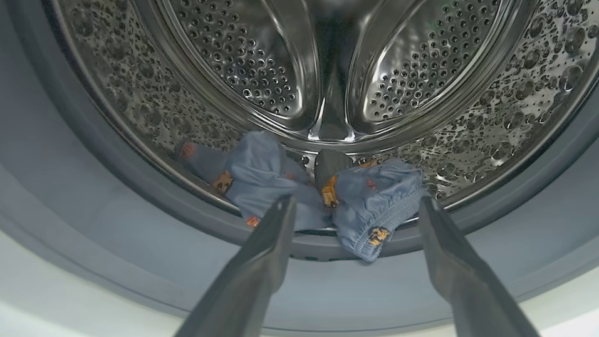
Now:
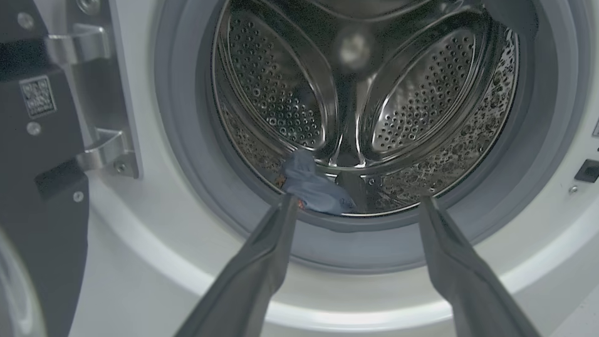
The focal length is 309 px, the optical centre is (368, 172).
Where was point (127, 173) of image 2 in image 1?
out of view
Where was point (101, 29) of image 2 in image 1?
out of view
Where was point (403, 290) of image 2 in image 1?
out of view
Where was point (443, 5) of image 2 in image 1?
out of view
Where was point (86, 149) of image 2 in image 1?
out of view
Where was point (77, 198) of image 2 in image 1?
out of view
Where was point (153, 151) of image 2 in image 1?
out of view
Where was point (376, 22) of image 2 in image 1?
out of view
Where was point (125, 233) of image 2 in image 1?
out of view
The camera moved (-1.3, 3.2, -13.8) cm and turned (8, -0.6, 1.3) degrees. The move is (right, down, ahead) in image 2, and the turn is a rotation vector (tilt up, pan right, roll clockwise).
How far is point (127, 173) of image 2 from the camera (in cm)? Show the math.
Match in image 1: out of view, so can't triangulate
Depth by eye ≈ 25.6 cm
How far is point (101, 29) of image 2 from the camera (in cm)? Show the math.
Match in image 1: out of view, so can't triangulate
Depth by eye ≈ 19.2 cm
